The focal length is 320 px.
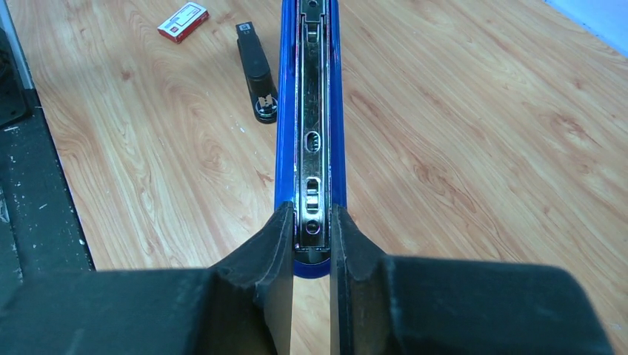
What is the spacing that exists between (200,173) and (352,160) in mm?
182

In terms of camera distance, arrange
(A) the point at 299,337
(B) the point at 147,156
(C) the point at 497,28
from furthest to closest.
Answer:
1. (C) the point at 497,28
2. (B) the point at 147,156
3. (A) the point at 299,337

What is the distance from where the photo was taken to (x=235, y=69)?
0.444m

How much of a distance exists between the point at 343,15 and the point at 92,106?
1.248 ft

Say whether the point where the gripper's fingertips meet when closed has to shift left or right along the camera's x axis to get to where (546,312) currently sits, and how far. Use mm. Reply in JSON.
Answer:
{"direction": "right", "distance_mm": 29}

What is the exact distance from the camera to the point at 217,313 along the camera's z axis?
0.133ft

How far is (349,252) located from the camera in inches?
3.48

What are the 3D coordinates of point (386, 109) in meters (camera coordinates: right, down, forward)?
(0.098, -0.086, 0.407)

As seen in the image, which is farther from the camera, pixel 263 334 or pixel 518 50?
pixel 518 50

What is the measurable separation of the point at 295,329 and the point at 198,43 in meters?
0.410

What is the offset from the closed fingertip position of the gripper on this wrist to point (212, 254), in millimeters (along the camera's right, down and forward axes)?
(-99, 66, 188)

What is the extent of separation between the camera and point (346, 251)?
90mm

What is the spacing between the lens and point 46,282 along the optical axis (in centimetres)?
3.4

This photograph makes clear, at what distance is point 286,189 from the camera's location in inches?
5.78

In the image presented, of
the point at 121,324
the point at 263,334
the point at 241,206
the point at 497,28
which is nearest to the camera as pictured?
the point at 121,324

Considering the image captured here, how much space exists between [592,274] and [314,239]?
13.51 inches

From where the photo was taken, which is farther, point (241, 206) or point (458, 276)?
point (241, 206)

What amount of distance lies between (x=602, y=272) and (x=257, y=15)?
0.537 m

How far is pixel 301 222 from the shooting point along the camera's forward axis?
13.5 cm

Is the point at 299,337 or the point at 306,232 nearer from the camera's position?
the point at 306,232

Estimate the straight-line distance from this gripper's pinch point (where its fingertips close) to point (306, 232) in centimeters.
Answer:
1.7

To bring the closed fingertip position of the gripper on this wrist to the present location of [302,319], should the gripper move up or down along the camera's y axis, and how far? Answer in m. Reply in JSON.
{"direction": "down", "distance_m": 0.122}

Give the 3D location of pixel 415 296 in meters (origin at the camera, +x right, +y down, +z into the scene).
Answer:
(0.011, 0.012, 0.032)

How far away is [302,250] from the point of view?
5.17 inches

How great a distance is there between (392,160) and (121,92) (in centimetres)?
37.6

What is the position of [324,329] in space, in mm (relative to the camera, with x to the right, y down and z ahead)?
(13, 148, 304)

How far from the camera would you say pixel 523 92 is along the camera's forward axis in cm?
41.1
